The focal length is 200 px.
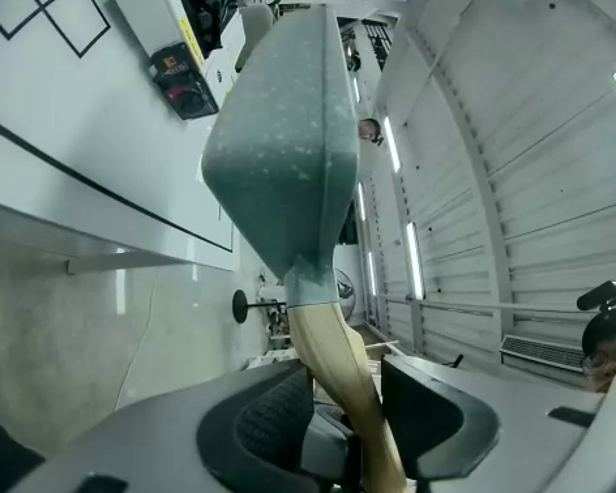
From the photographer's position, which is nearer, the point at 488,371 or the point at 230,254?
the point at 230,254

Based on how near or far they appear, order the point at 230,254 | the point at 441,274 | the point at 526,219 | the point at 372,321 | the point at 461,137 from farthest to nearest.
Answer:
1. the point at 372,321
2. the point at 441,274
3. the point at 461,137
4. the point at 526,219
5. the point at 230,254

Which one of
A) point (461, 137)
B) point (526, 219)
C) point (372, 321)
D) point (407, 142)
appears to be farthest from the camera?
point (372, 321)

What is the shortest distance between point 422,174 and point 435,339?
118.23 inches

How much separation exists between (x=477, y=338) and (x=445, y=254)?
1.311 meters

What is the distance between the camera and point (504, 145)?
1287 mm

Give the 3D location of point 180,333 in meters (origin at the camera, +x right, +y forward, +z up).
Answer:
(-1.004, 1.358, -0.644)

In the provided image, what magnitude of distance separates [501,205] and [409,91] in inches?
112.97

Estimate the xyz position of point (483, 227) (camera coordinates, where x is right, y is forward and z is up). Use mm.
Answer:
(1793, 1541, 228)

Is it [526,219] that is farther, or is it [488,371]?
[488,371]

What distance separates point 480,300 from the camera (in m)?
1.781

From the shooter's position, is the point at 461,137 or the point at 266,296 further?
the point at 266,296

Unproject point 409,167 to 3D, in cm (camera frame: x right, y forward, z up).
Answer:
(196.2, 346.0, 162.5)

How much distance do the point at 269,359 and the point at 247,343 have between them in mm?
422

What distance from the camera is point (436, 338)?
2.729 m

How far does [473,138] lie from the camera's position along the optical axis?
169.3 cm

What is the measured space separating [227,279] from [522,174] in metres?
3.359

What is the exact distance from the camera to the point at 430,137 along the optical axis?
2.600m

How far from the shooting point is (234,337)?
86.97 inches

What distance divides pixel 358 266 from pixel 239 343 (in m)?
3.685

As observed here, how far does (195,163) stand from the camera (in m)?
0.383

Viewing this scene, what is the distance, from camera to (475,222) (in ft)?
6.130

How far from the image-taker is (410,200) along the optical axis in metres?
3.538
